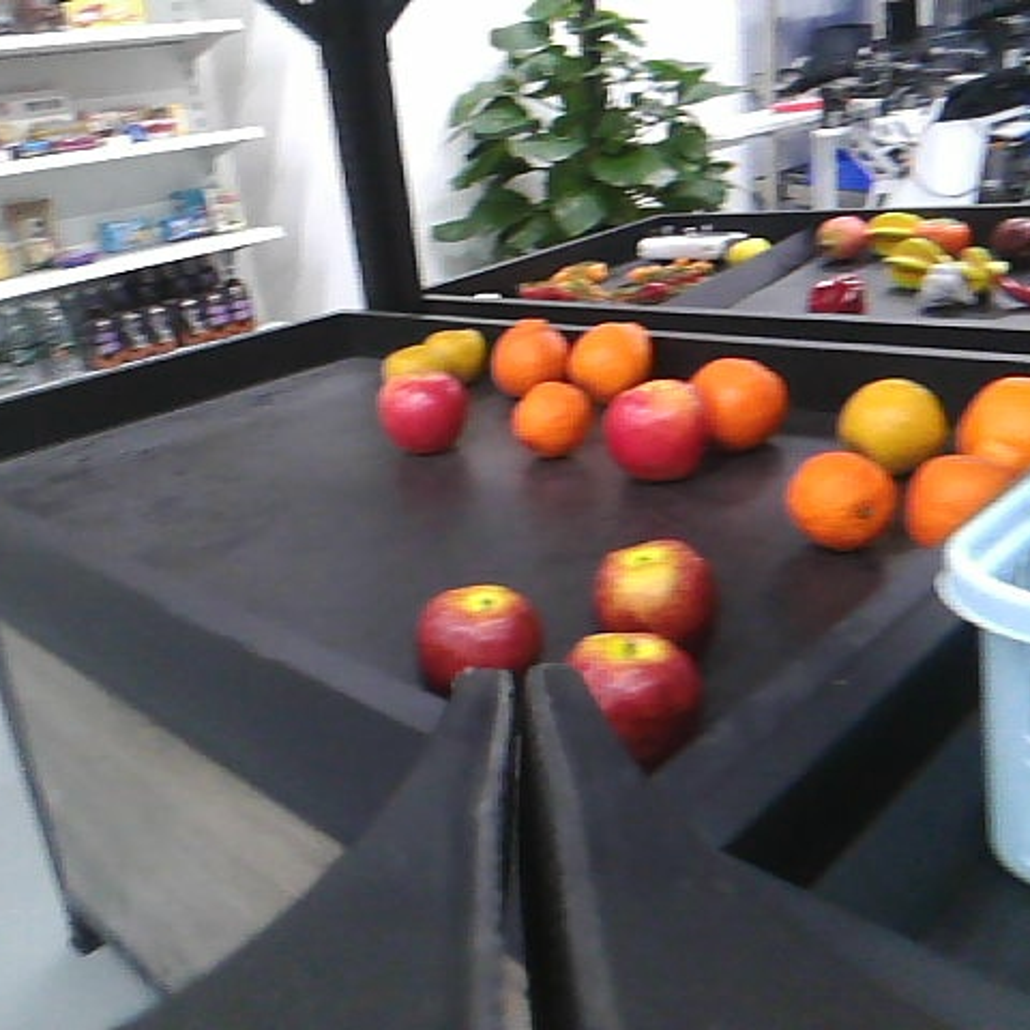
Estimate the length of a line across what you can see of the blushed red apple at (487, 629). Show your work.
Physical size ≈ 7.3 cm
Endpoints: (417, 650), (537, 616)
Apparent size = sqrt((537 - 417)^2 + (650 - 616)^2) = 125 px
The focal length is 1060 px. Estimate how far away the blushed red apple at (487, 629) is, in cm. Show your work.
Distance from the camera = focal length * physical size / apparent size = 1060 * 7.3 / 125 = 61.9 cm
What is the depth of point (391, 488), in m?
1.069
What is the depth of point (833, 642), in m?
0.548
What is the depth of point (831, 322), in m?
1.203
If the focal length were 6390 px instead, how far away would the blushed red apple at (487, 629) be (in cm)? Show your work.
Distance from the camera = focal length * physical size / apparent size = 6390 * 7.3 / 125 = 373.2 cm
